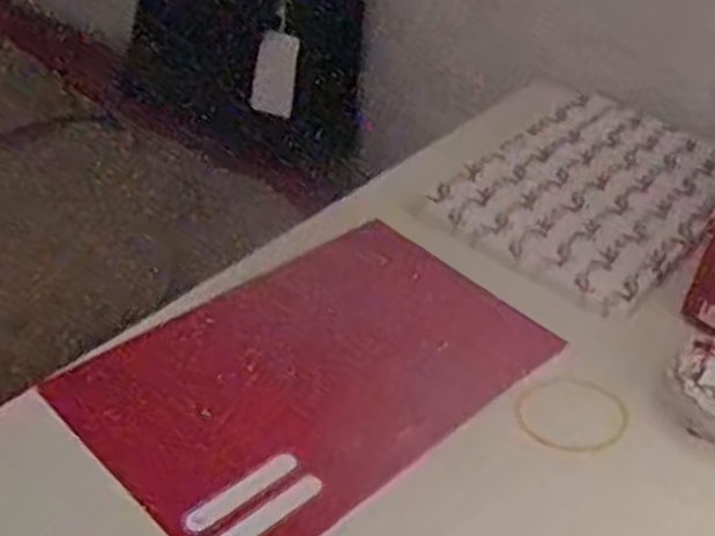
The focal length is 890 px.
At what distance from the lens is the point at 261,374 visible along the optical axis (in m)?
0.478

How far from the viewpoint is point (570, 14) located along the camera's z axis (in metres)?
0.746

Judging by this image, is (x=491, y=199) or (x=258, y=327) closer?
(x=258, y=327)

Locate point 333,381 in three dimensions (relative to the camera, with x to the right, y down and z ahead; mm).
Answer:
(-13, 63, 496)

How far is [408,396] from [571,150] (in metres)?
0.311

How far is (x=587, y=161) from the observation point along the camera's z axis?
71.0 centimetres

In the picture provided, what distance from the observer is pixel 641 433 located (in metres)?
0.491

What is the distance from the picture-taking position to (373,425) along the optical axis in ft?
1.615

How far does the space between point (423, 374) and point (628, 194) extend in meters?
0.263

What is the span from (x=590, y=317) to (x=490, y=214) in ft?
0.384

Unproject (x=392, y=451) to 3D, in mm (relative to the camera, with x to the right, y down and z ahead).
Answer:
(19, 100, 488)

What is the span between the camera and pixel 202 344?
471 mm

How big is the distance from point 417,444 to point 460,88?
0.350 m

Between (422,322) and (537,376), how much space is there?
0.075m

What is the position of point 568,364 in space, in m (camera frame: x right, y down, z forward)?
(0.127, 0.058, 0.533)

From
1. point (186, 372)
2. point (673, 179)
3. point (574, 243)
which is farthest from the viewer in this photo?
point (673, 179)

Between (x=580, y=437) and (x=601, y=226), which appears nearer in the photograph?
(x=580, y=437)

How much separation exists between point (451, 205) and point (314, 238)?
0.106 m

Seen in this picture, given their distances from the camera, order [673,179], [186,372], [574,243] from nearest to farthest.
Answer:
[186,372] → [574,243] → [673,179]

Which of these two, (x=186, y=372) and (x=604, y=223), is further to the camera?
(x=604, y=223)

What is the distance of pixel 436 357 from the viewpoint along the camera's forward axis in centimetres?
52.1

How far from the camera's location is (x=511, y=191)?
2.195ft

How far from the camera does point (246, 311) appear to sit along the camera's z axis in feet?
1.632
